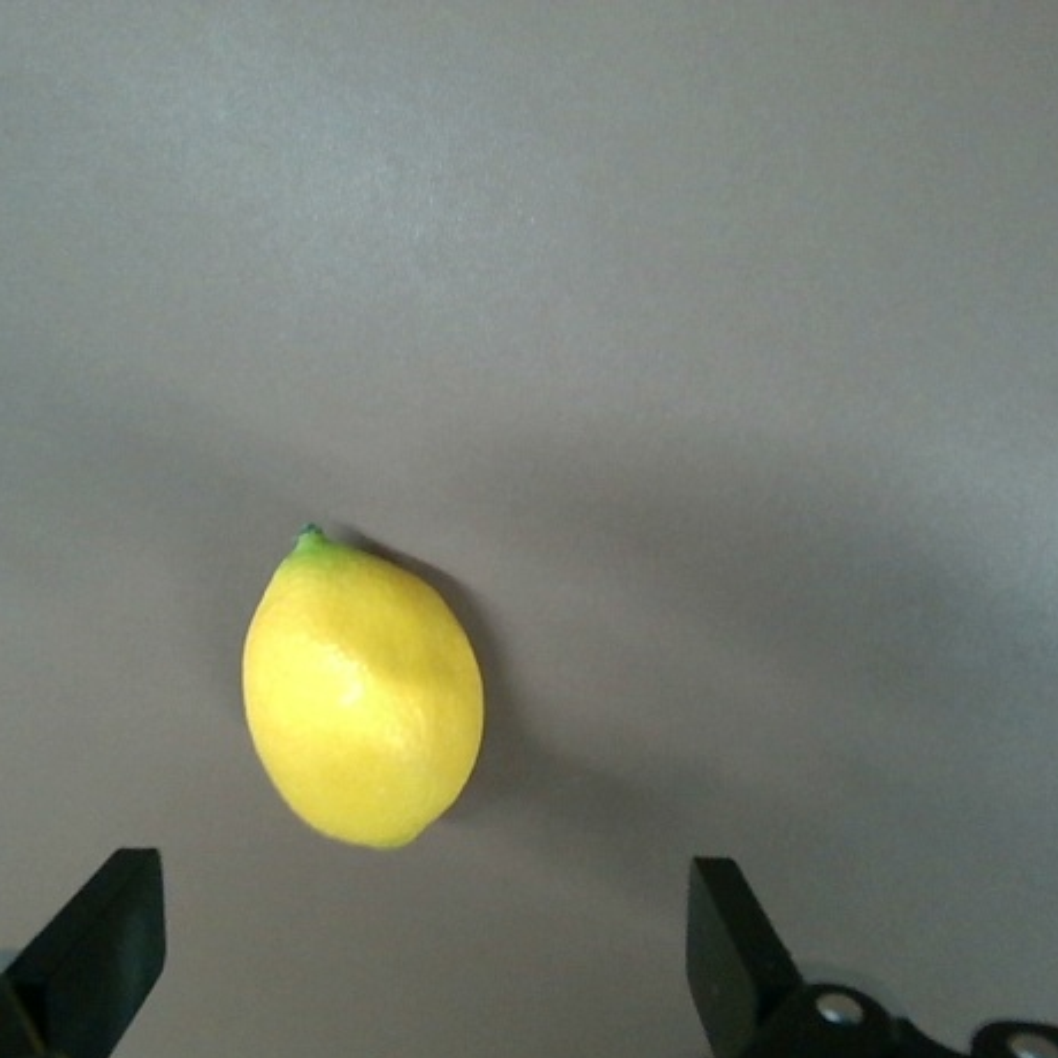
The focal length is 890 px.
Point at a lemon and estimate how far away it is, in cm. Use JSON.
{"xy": [362, 677], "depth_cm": 22.8}
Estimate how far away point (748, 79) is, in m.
0.24
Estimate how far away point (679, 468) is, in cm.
26.0
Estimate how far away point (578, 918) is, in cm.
29.4
